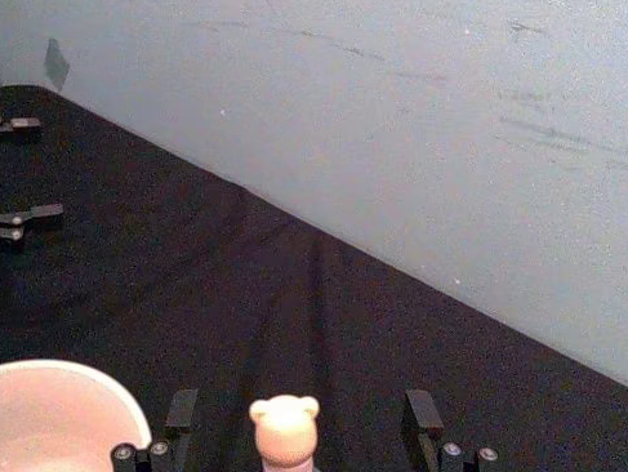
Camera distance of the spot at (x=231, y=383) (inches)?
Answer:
13.7 inches.
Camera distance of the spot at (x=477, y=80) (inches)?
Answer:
14.5 inches.
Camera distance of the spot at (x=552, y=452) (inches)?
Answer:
13.1 inches.
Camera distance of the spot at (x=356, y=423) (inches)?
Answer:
13.1 inches.
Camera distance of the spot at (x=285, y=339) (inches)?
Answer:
15.1 inches.
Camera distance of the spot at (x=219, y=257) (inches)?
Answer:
18.0 inches.
